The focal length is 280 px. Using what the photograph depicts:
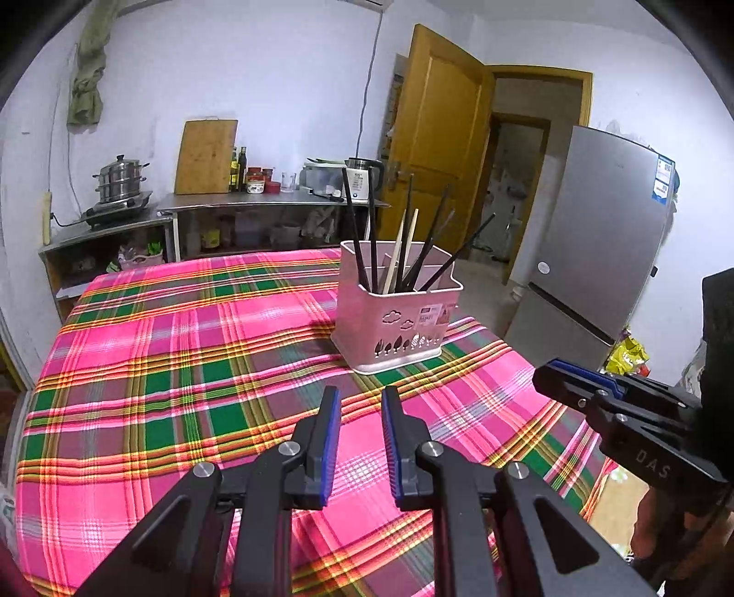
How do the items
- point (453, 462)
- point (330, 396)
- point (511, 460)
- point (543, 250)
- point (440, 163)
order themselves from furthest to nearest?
point (440, 163), point (543, 250), point (511, 460), point (330, 396), point (453, 462)

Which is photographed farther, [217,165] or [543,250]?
[217,165]

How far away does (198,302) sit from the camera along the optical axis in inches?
16.52

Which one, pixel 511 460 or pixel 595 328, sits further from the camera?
pixel 595 328

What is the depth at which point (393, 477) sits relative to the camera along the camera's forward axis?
73 mm

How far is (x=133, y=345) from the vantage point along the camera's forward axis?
29.9 cm

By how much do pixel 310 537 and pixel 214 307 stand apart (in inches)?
14.42

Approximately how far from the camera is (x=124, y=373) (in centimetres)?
25.7

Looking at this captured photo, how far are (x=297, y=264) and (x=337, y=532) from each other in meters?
0.555

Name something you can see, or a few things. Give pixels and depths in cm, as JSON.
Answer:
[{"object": "worktop", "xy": [152, 368], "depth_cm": 28.0}]

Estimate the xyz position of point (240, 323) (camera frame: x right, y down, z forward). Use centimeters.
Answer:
(-18.2, 0.4, 38.9)

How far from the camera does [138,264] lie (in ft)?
3.066

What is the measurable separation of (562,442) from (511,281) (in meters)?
3.060

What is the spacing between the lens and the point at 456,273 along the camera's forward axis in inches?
113.20

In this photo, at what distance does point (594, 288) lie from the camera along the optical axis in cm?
82.5

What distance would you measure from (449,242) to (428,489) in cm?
218.6

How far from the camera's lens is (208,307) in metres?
0.411

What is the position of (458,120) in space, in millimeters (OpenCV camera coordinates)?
(629, -1345, 1455)
